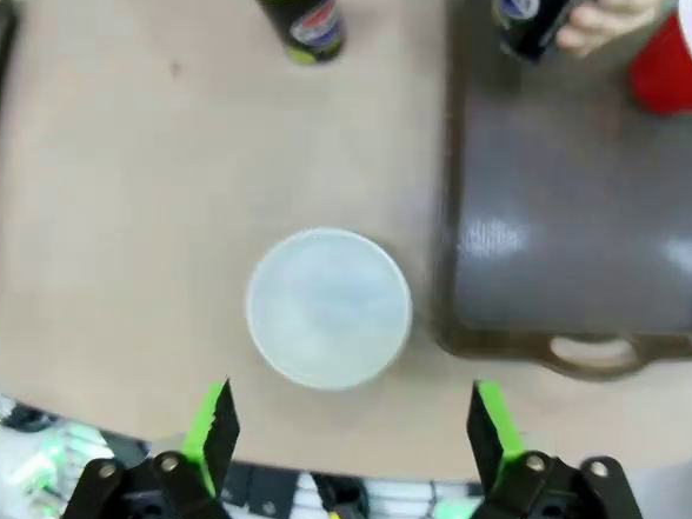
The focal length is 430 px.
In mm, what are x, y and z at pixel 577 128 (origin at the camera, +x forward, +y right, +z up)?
(303, 189, 108)

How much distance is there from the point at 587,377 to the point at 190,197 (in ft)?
1.168

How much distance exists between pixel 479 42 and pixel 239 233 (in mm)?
254

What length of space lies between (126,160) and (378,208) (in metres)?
0.234

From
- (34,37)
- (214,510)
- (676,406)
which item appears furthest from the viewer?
(34,37)

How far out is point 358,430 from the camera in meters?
0.343

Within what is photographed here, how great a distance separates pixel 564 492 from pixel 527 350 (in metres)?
0.231

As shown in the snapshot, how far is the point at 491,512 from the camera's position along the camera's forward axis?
81 mm

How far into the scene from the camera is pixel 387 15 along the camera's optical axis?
31.8cm

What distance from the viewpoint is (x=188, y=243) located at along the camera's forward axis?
1.143 ft

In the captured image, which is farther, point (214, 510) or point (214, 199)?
point (214, 199)

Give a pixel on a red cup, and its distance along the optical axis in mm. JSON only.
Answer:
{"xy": [676, 61], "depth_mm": 213}

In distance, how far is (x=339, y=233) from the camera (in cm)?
28.8

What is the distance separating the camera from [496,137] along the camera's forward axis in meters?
0.312

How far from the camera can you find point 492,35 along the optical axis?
307mm

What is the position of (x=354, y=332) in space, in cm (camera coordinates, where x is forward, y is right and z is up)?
(32.6, 0.7, -5.6)

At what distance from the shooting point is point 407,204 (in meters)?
0.327

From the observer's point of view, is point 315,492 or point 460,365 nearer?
point 460,365
